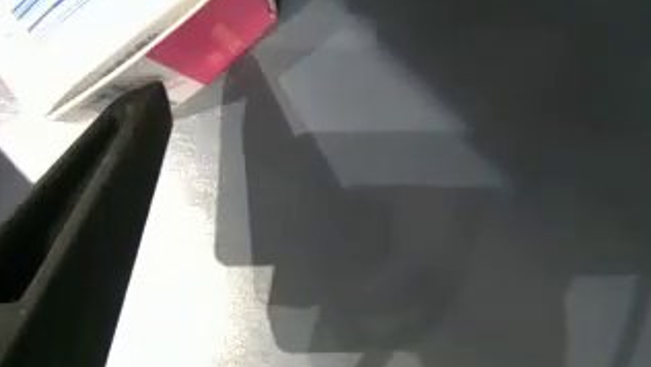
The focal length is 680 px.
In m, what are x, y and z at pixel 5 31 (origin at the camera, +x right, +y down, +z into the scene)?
(-0.049, -0.023, 0.106)

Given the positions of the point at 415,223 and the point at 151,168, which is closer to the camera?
the point at 151,168

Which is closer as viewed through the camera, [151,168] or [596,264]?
[151,168]

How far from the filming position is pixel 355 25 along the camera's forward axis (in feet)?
0.545

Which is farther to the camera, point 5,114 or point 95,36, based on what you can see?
point 5,114

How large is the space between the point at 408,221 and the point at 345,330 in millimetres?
30

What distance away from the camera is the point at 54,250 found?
89 millimetres

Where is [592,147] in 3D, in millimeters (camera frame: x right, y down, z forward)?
(67, -9, 167)

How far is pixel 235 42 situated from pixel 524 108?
0.073 meters

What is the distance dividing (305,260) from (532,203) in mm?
58

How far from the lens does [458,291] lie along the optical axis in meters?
0.167

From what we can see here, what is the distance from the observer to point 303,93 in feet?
0.543

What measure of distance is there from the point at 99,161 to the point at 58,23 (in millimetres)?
22

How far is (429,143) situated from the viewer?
0.546 feet

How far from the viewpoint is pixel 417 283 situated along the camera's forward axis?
166 mm

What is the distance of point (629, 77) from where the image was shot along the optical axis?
0.168 m

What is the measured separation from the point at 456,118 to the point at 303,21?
0.045 metres

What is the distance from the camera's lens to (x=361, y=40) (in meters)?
0.166

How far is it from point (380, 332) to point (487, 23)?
81mm

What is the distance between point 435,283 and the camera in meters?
0.166

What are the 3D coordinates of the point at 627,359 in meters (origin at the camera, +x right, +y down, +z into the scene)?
(0.075, 0.044, 0.168)
